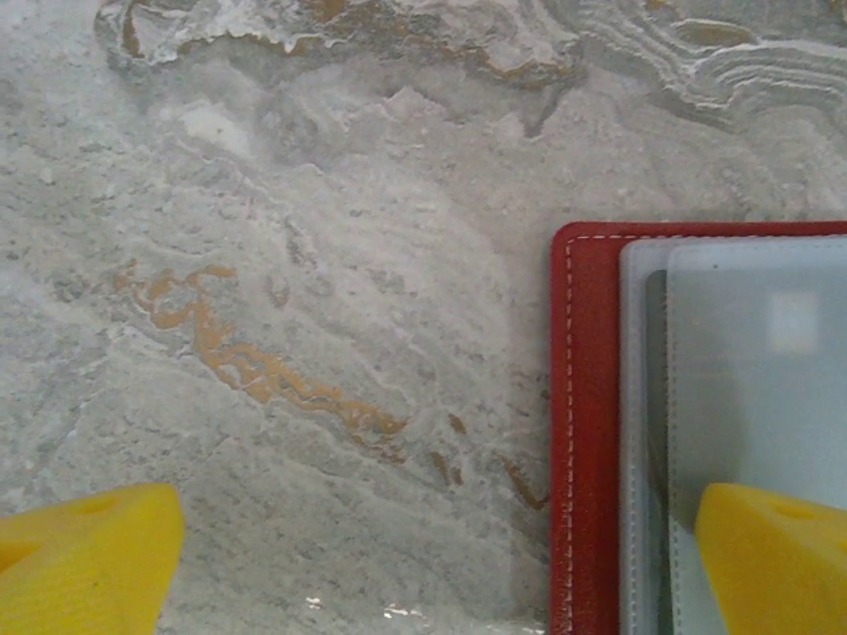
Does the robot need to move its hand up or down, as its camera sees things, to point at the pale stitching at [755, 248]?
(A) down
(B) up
(B) up
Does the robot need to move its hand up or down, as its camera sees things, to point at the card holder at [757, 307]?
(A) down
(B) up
(B) up
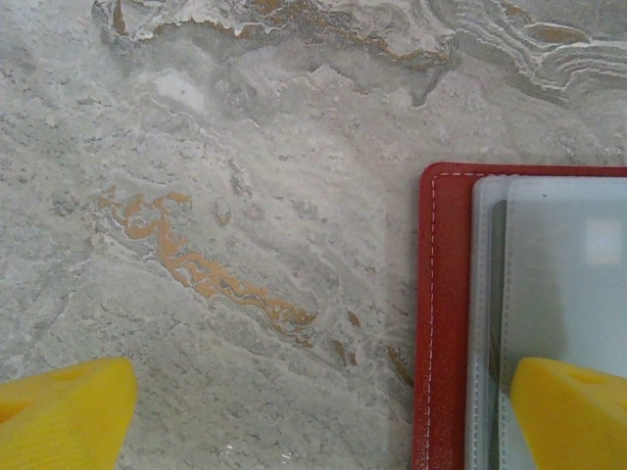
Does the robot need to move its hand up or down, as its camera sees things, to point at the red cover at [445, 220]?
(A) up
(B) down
(A) up
